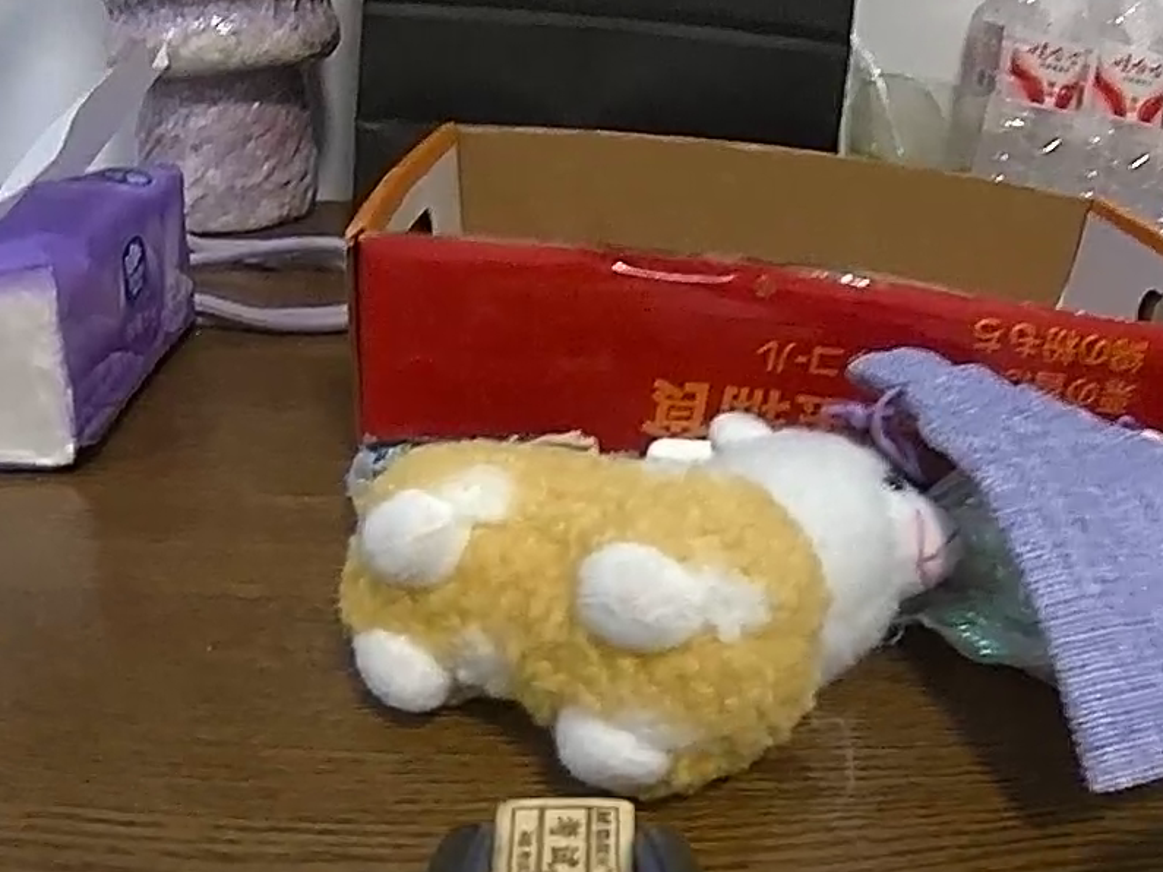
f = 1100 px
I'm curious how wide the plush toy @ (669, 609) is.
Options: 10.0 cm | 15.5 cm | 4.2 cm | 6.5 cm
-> 6.5 cm
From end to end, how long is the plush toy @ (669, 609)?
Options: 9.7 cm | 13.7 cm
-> 13.7 cm
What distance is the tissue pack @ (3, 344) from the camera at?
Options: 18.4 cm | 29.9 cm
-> 29.9 cm
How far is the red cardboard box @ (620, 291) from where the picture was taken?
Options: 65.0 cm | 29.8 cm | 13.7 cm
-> 29.8 cm
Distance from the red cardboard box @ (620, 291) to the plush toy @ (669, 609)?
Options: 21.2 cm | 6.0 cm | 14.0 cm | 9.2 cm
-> 14.0 cm
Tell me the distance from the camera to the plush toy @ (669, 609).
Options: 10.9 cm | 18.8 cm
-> 18.8 cm
